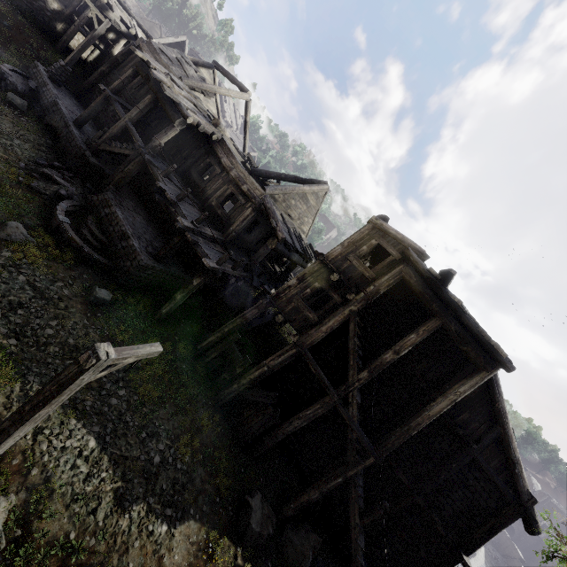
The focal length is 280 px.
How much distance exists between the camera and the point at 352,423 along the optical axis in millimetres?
10391

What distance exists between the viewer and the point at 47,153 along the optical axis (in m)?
13.8

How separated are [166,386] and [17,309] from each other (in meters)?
5.07

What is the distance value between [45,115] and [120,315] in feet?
42.8

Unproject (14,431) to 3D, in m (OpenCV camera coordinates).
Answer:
(-4.15, 2.29, 4.37)

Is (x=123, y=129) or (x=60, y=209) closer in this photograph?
(x=60, y=209)

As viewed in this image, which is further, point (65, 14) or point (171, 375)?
point (65, 14)

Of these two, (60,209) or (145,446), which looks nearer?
(145,446)

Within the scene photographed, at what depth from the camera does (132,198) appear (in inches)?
591

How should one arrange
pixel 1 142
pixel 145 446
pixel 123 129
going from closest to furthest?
pixel 145 446 < pixel 1 142 < pixel 123 129

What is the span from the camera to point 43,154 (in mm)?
13586

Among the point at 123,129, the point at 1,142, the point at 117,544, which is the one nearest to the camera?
the point at 117,544

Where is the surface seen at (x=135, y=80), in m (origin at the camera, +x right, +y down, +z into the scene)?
(-9.08, -12.52, 17.45)

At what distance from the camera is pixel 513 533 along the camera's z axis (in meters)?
52.0

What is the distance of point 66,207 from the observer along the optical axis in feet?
38.3

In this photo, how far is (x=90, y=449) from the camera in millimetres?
7441

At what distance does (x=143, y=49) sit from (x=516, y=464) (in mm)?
28451

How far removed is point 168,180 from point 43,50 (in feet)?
54.3

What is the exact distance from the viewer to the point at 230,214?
46.7 feet

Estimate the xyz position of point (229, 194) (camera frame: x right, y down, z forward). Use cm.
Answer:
(-278, -454, 1445)

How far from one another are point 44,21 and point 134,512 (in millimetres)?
30658

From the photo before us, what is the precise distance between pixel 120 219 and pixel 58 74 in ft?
40.3

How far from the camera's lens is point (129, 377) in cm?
937
